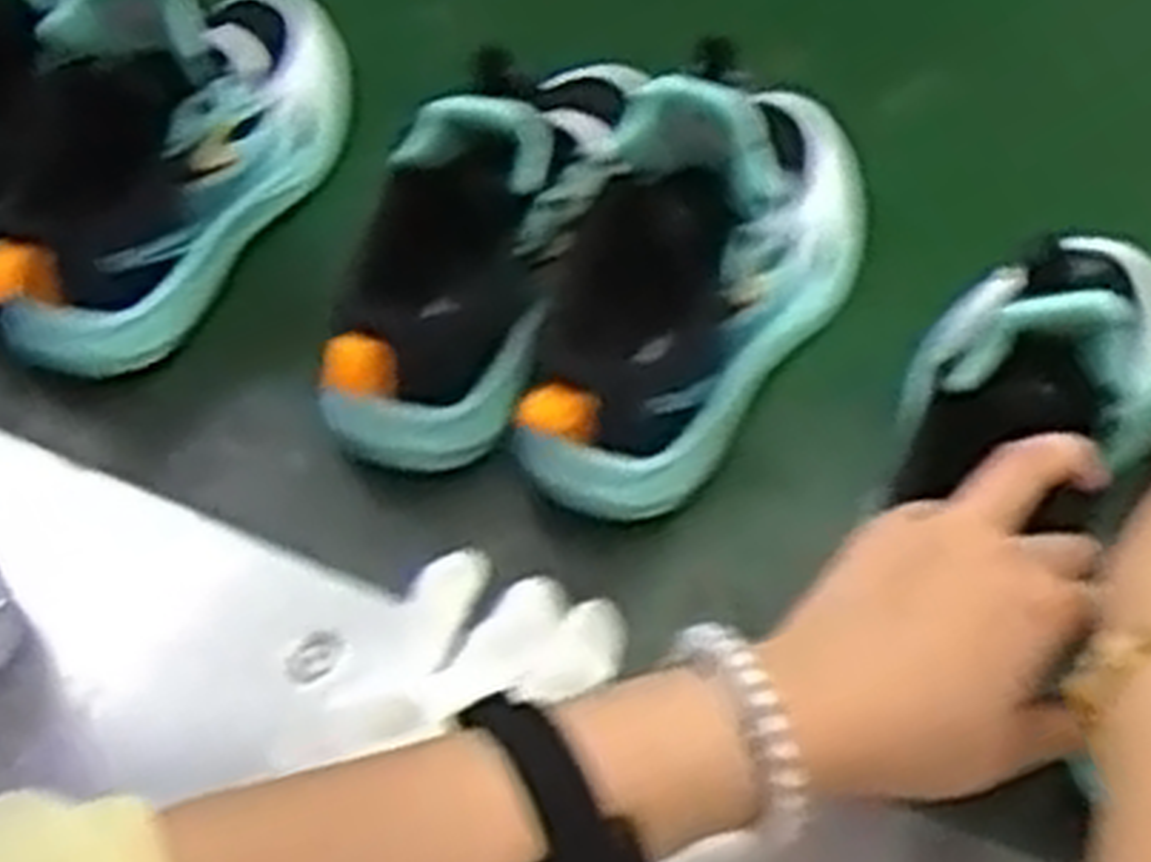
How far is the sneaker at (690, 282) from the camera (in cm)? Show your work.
Opposite edges: (800, 91), (561, 508)
True span across the view ≈ 18.5 cm
Span in the image = √((800 - 561)² + (508 - 91)²) = 481 px
Focal length ≈ 1700 px
Distance = focal length · true span / span in the image = 1700 · 18.5 / 481 = 65.4 cm
